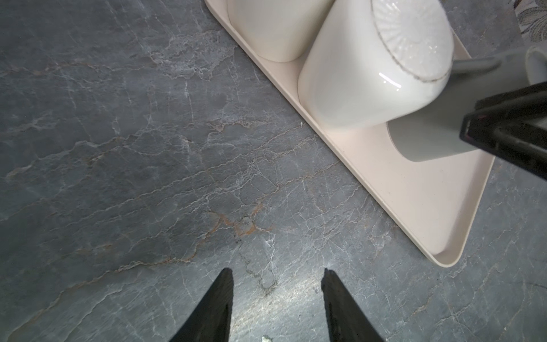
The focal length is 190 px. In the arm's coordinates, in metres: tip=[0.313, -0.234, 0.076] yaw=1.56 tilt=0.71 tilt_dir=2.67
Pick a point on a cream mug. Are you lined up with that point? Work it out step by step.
Cream mug: pixel (375, 73)
Going straight down, the gripper lands at: (249, 248)
Error right in the picture ≈ 0.053 m
Error up in the picture ≈ 0.104 m
Picture right, in the arm's axes = (cos(yaw), sin(yaw)) = (cos(1.56), sin(1.56)) = (0.011, 1.000)
Picture up, in the arm's axes = (-sin(yaw), cos(yaw)) = (-1.000, 0.011)
Move = error right * picture right + error up * picture up = 0.053 * (0.011, 1.000) + 0.104 * (-1.000, 0.011) = (-0.103, 0.054) m
New position = tip + move = (0.313, -0.234) + (-0.103, 0.054) = (0.210, -0.180) m
Length of the move = sqrt((-0.103)^2 + 0.054^2) = 0.116 m
Lined up (within 0.02 m)? 0.116 >= 0.02, so no
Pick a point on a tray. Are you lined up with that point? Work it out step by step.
Tray: pixel (428, 194)
Going straight down, the gripper lands at: (249, 248)
Error right in the picture ≈ 0.216 m
Error up in the picture ≈ 0.042 m
Picture right, in the arm's axes = (cos(yaw), sin(yaw)) = (cos(1.56), sin(1.56)) = (0.011, 1.000)
Picture up, in the arm's axes = (-sin(yaw), cos(yaw)) = (-1.000, 0.011)
Move = error right * picture right + error up * picture up = 0.216 * (0.011, 1.000) + 0.042 * (-1.000, 0.011) = (-0.040, 0.216) m
New position = tip + move = (0.313, -0.234) + (-0.040, 0.216) = (0.273, -0.018) m
Length of the move = sqrt((-0.040)^2 + 0.216^2) = 0.220 m
Lined up (within 0.02 m)? 0.220 >= 0.02, so no
